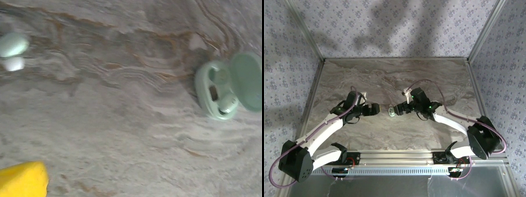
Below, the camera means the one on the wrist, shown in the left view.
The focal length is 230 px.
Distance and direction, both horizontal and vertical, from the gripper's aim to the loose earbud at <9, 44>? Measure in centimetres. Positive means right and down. (-10.5, -3.1)
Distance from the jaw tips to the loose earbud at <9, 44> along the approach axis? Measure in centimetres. 8.5
